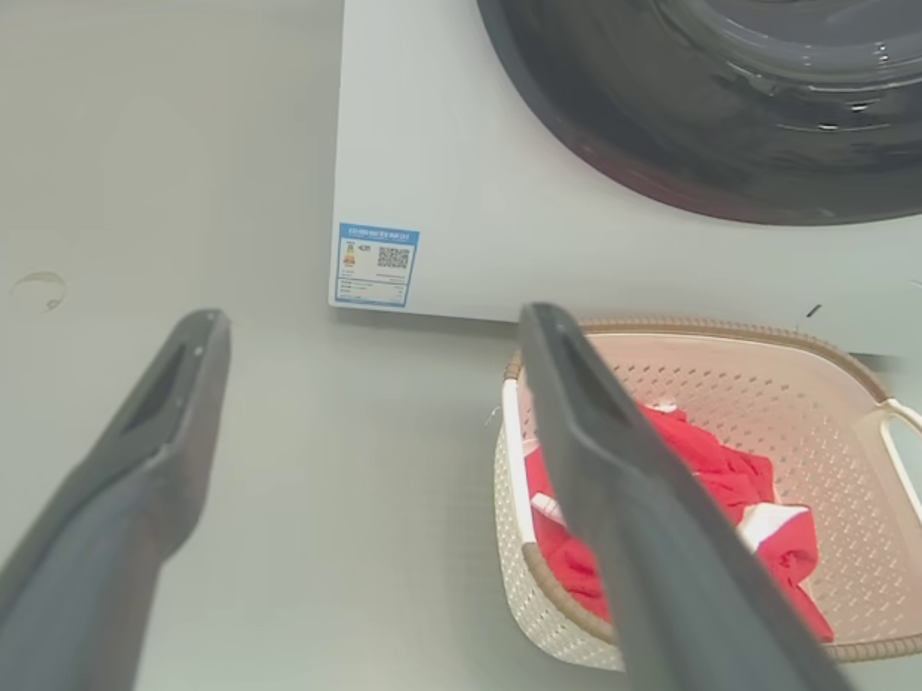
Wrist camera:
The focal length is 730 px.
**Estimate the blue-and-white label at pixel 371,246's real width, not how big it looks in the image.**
6.6 centimetres

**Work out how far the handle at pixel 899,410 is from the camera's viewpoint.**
51.3 centimetres

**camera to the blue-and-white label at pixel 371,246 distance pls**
62.2 centimetres

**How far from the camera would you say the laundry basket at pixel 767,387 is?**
58.9 centimetres

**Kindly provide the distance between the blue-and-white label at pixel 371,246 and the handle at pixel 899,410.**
41.2 centimetres

